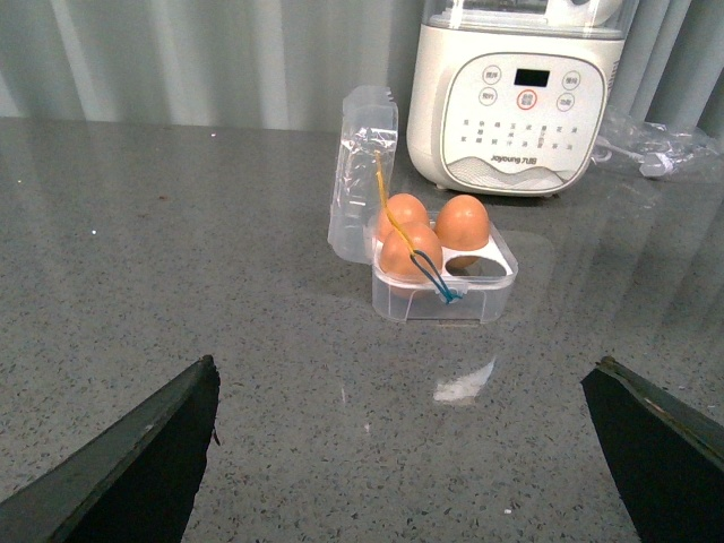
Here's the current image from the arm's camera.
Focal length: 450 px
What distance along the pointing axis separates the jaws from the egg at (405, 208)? 23.4 cm
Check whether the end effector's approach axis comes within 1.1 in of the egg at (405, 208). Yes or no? no
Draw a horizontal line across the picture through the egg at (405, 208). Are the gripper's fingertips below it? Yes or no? yes
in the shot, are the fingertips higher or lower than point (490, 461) higher
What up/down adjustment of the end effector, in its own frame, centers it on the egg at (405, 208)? down: 5.2 cm
